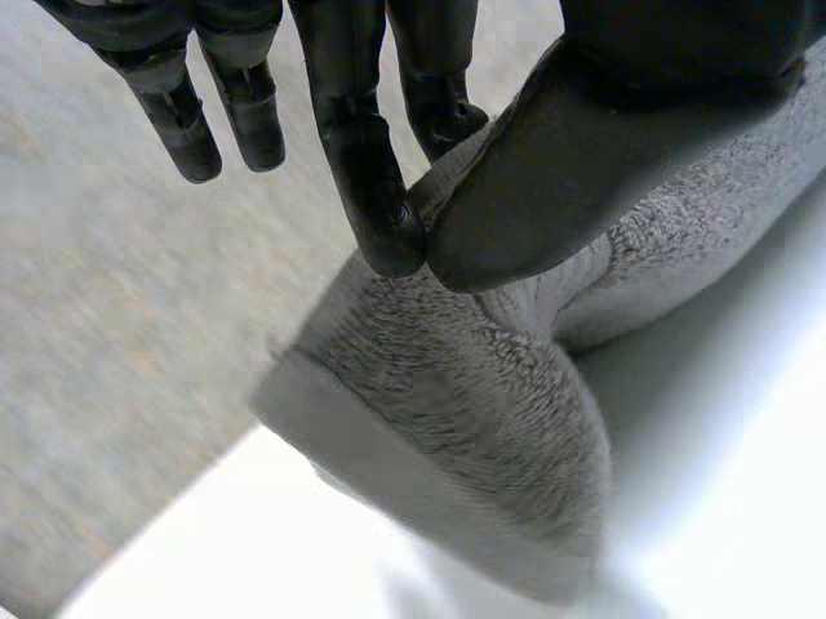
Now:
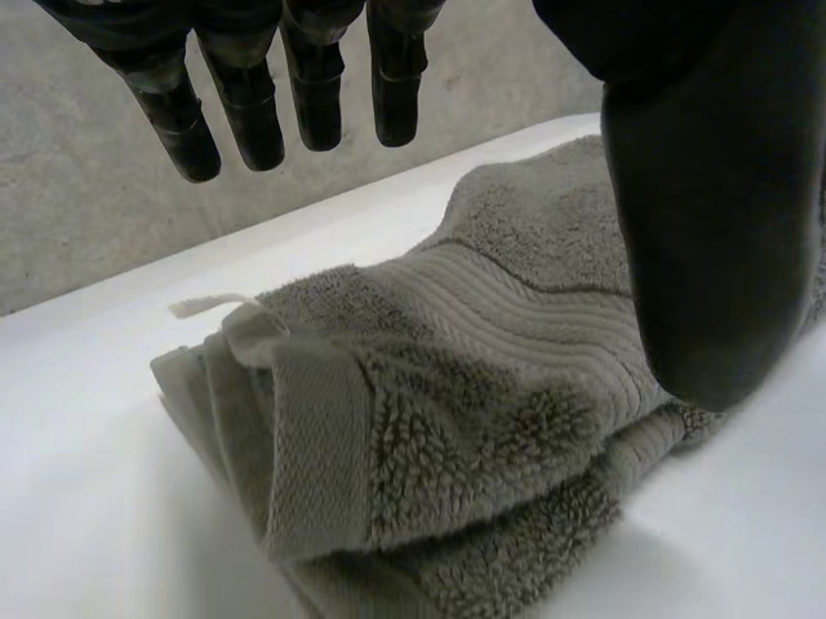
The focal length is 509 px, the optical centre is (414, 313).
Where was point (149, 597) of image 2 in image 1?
[621, 543]
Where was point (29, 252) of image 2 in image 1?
[279, 349]
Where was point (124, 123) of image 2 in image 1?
[313, 220]
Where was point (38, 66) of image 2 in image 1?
[246, 202]
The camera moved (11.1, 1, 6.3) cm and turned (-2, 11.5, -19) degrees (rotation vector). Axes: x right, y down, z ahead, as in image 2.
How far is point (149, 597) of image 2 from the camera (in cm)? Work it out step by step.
Match in image 1: (621, 543)
Lens distortion: small
Without the rotation = (621, 543) rotated by (2, -11.5, 19) degrees = (433, 548)
Parallax in x = 433 - 149 = 284 px
Pixels from centre = 433 - 414 = 19 px
Depth = (focal length * move right - pixels from centre * move ahead) / parallax = (509 * 11.1 - 19 * 6.3) / 284 = (5649.9 - 119.7) / 284 = 5530.2 / 284 = 19.5 cm
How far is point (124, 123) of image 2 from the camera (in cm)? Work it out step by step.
Match in image 1: (313, 220)
Lens distortion: small
Without the rotation = (313, 220) rotated by (2, -11.5, 19) degrees = (244, 149)
Parallax in x = 244 - 124 = 120 px
Pixels from centre = 244 - 414 = -170 px
Depth = (focal length * move right - pixels from centre * move ahead) / parallax = (509 * 11.1 - (-170) * 6.3) / 120 = (5649.9 - (-1071)) / 120 = 6720.9 / 120 = 56.0 cm
